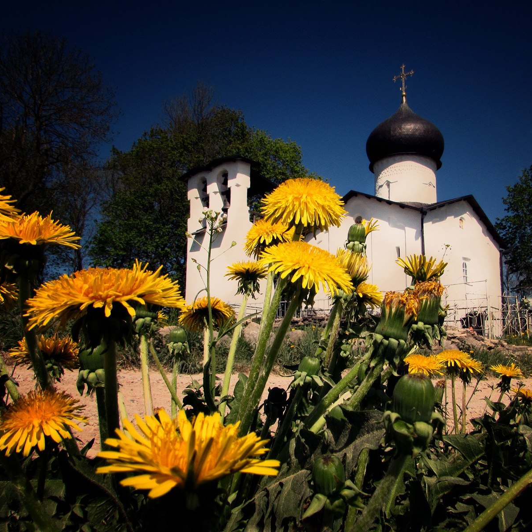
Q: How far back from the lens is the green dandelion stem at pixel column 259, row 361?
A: 21.0 cm
